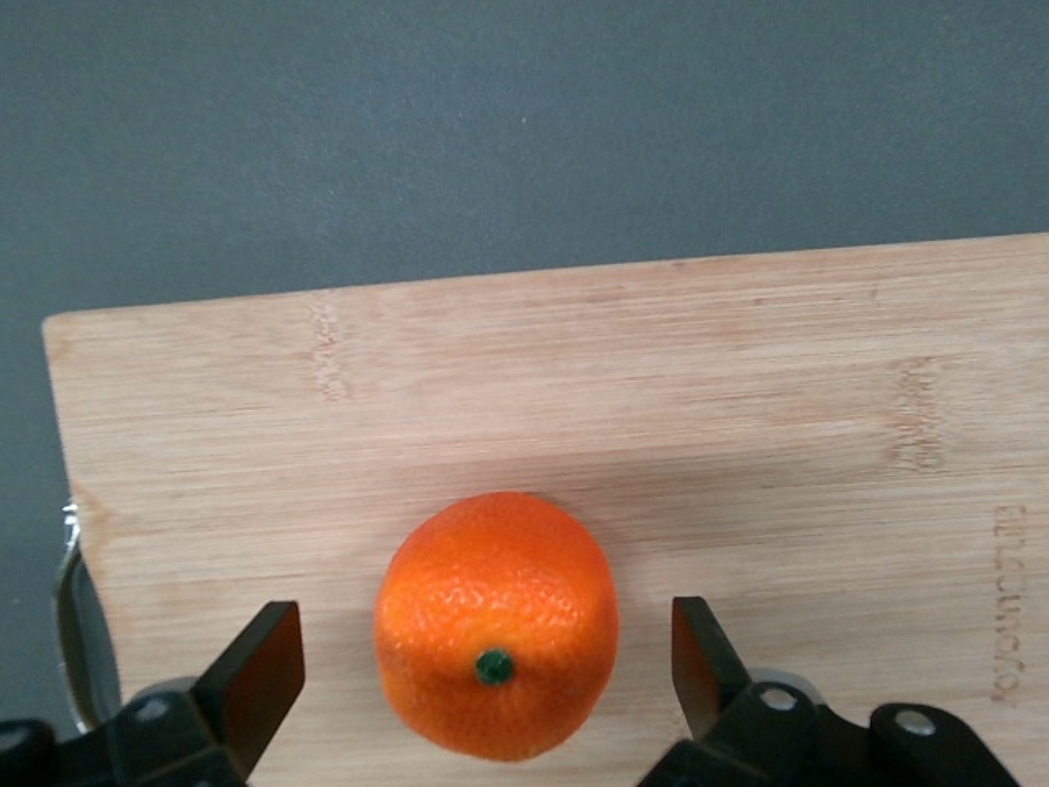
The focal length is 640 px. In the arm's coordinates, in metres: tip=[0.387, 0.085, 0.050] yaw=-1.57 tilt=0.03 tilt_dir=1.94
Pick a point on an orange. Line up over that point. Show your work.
Orange: at (497, 615)
Where the gripper would land: (489, 640)
Gap right in the image ~ 0.003 m
Gap up in the image ~ 0.010 m
Image right, in the arm's axes = (cos(yaw), sin(yaw)) = (cos(-1.57), sin(-1.57)) = (0.001, -1.000)
Image up, in the arm's axes = (-sin(yaw), cos(yaw)) = (1.000, 0.001)
Move = gap right * image right + gap up * image up = 0.003 * (0.001, -1.000) + 0.010 * (1.000, 0.001) = (0.010, -0.003) m
Goal = tip + move = (0.387, 0.085) + (0.010, -0.003) = (0.397, 0.082) m
Distance to move = sqrt(0.010**2 + (-0.003)**2) = 0.010 m
Lined up before moving (within 0.02 m)? 0.010 < 0.02, so yes
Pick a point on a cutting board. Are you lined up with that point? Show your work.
Cutting board: at (799, 438)
Where the gripper would land: (489, 640)
Gap right in the image ~ 0.095 m
Gap up in the image ~ 0.044 m
Image right, in the arm's axes = (cos(yaw), sin(yaw)) = (cos(-1.57), sin(-1.57)) = (0.001, -1.000)
Image up, in the arm's axes = (-sin(yaw), cos(yaw)) = (1.000, 0.001)
Move = gap right * image right + gap up * image up = 0.095 * (0.001, -1.000) + 0.044 * (1.000, 0.001) = (0.044, -0.095) m
Goal = tip + move = (0.387, 0.085) + (0.044, -0.095) = (0.431, -0.010) m
Distance to move = sqrt(0.044**2 + (-0.095)**2) = 0.105 m
Lined up (within 0.02 m)? 0.105 >= 0.02, so no
